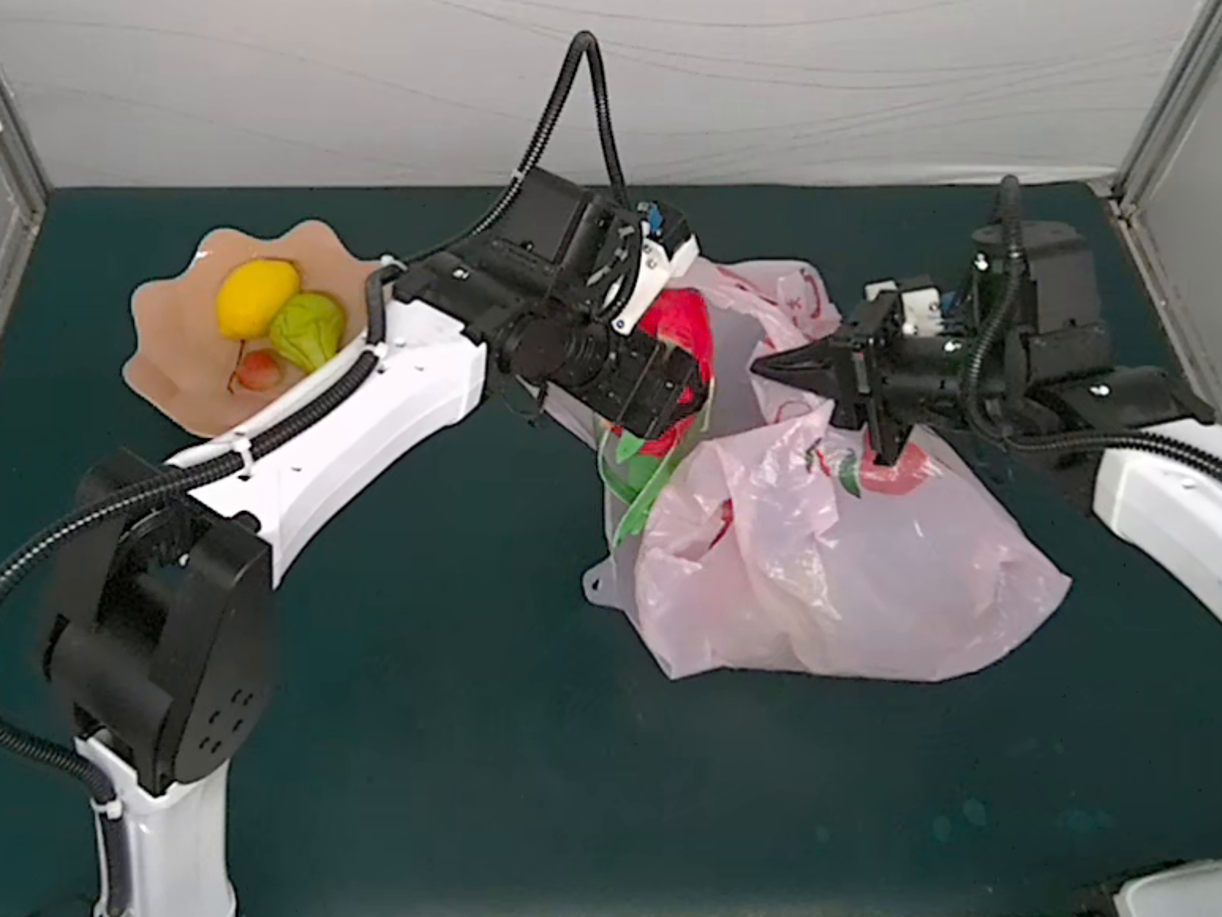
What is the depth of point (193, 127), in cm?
122.9
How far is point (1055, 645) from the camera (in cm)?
84.2
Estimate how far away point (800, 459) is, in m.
0.747
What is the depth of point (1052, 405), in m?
0.621
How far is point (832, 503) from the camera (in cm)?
75.9
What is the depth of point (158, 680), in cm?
49.0
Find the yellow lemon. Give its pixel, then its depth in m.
(245, 302), 1.084 m
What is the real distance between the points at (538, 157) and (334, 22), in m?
0.469
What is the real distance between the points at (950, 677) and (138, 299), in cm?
75.3
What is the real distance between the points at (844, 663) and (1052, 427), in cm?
28.6
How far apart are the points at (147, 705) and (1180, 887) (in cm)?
54.2
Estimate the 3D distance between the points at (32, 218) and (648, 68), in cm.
68.7
